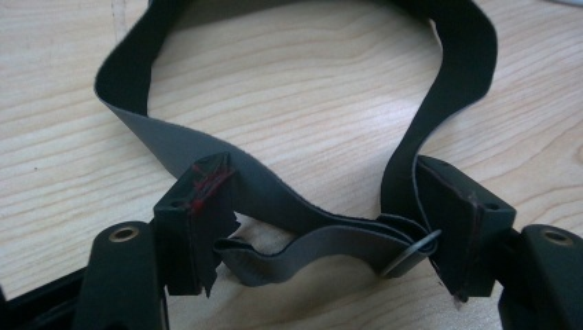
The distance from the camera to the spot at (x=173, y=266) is 2.7 in.
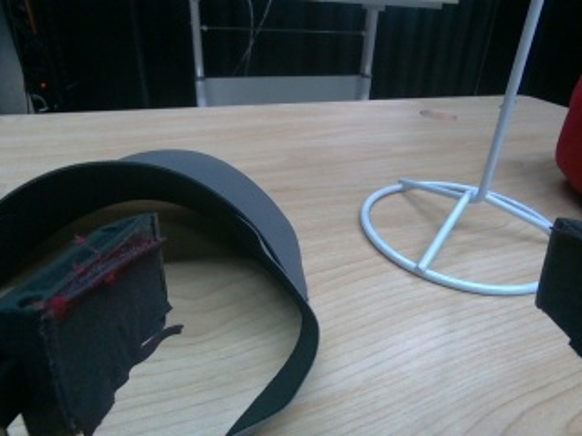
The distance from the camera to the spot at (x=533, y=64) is 53.3 in.
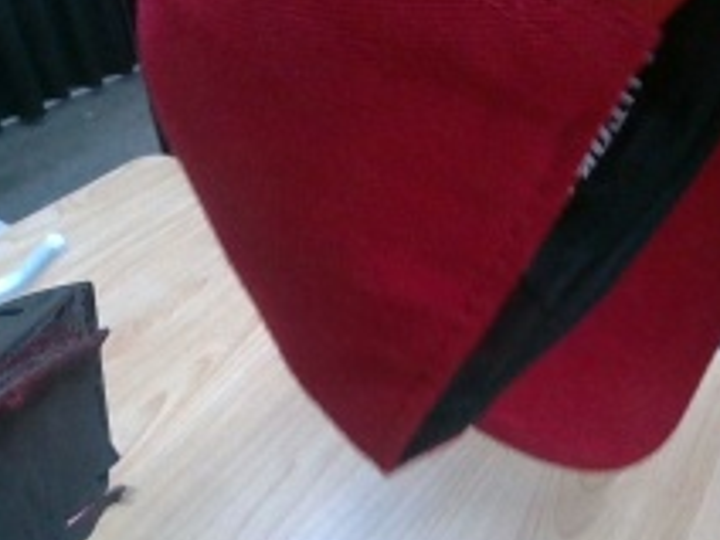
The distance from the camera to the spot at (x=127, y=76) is 103.5 in.
